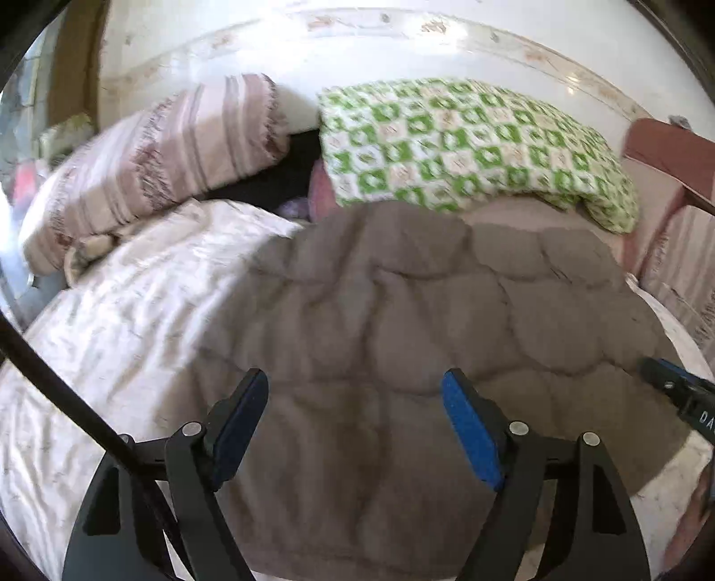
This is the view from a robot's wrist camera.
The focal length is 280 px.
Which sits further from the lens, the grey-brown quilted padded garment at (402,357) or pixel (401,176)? I think pixel (401,176).
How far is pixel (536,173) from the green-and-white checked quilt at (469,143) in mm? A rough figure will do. Around 117mm, point to point.
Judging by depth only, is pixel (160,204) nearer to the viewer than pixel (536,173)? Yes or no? no
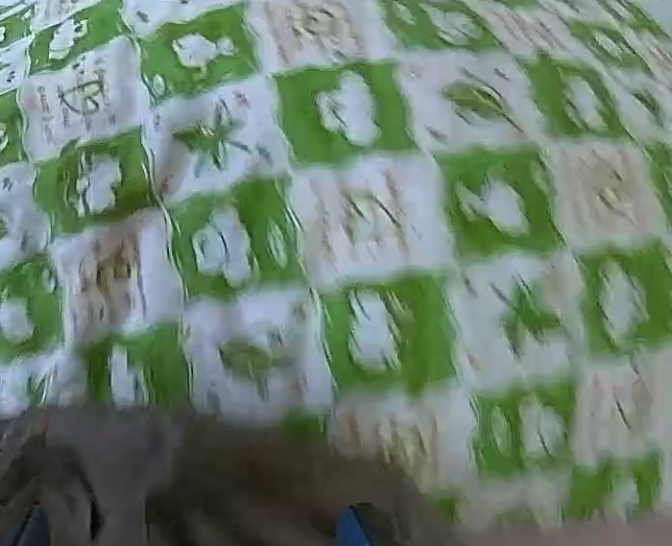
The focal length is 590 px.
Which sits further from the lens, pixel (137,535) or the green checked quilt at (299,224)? I think the green checked quilt at (299,224).
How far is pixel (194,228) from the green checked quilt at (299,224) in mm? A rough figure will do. Around 35mm, point to point.
